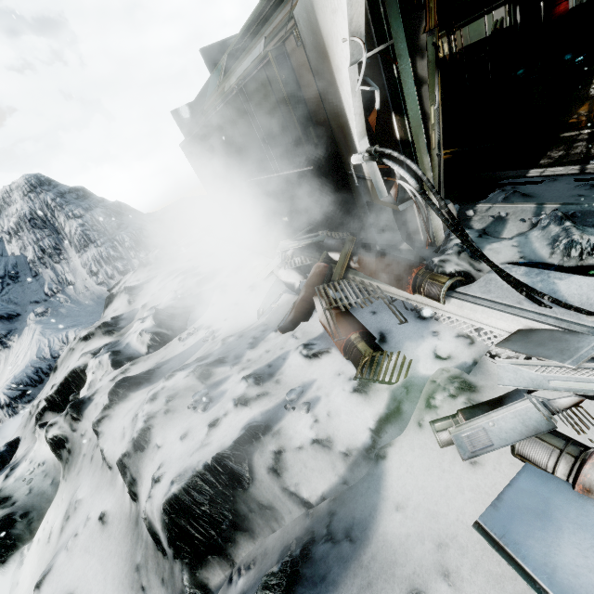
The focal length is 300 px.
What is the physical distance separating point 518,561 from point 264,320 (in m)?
3.47

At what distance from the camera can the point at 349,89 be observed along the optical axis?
100.0 inches

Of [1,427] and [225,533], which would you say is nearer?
[225,533]

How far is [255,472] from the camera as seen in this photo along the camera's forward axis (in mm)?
2465

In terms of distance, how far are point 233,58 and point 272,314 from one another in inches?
269

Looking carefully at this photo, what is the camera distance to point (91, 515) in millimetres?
3170

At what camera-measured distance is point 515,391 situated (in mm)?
1887

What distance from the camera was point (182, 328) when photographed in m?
5.63

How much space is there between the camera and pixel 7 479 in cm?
475

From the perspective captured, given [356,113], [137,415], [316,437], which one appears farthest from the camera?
[137,415]

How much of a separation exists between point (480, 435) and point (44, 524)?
550 centimetres

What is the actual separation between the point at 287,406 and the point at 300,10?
3.62 metres

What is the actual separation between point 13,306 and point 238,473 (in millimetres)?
12913

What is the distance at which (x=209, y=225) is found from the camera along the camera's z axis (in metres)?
14.7

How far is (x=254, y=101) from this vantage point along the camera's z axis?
15.2 feet

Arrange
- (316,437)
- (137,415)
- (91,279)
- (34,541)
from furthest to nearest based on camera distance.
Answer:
(91,279) → (34,541) → (137,415) → (316,437)

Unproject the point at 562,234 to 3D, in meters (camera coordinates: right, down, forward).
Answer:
(2.31, -0.54, 2.58)

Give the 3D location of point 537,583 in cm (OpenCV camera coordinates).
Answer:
(109, 130, 135)

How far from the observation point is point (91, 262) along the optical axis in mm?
11352

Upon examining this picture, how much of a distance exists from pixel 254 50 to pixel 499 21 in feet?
25.8

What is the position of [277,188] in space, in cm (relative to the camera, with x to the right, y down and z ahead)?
(-39, -212, 583)

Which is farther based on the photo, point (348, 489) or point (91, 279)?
point (91, 279)

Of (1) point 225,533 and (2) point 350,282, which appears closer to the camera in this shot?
(1) point 225,533
